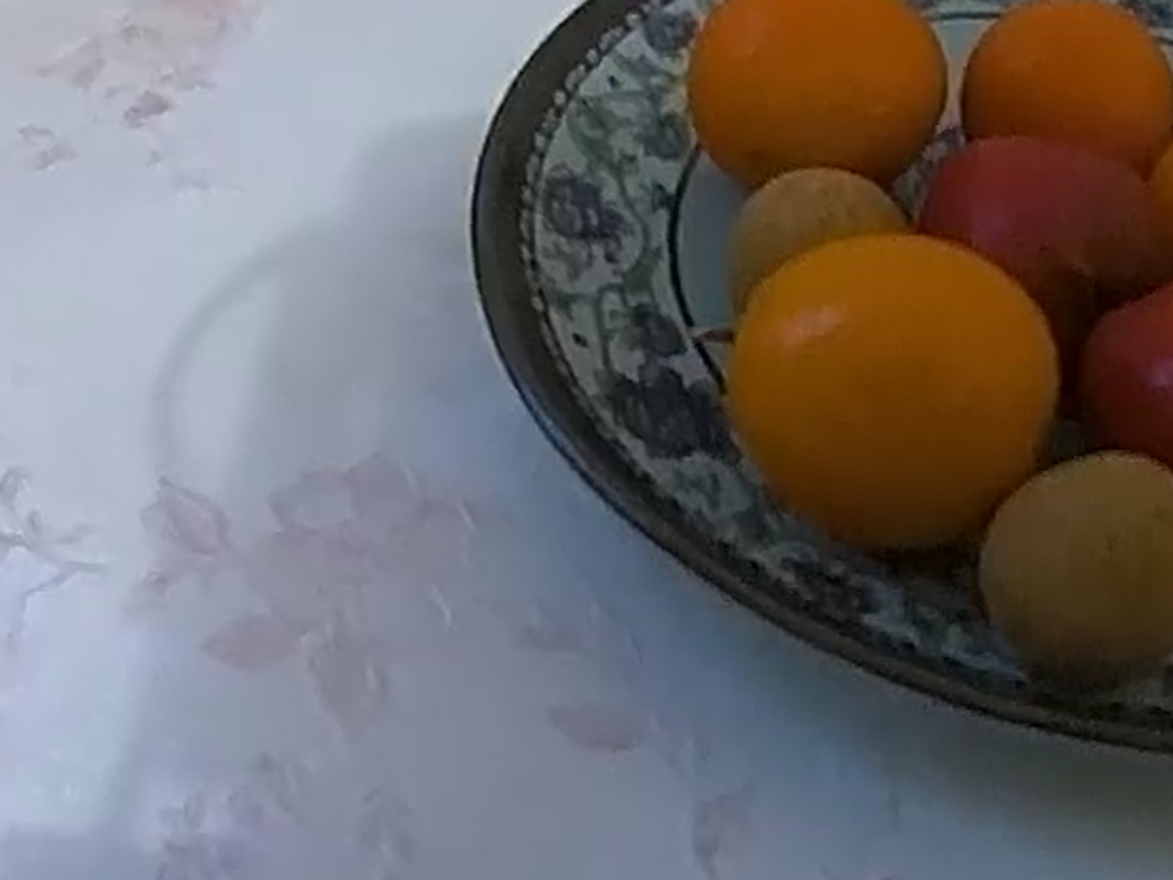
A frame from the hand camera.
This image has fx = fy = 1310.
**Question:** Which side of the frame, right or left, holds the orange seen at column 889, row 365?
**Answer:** Right.

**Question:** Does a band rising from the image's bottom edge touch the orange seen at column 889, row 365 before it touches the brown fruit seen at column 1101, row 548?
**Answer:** No.

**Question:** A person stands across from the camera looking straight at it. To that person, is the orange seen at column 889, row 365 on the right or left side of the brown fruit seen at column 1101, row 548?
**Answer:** Right.

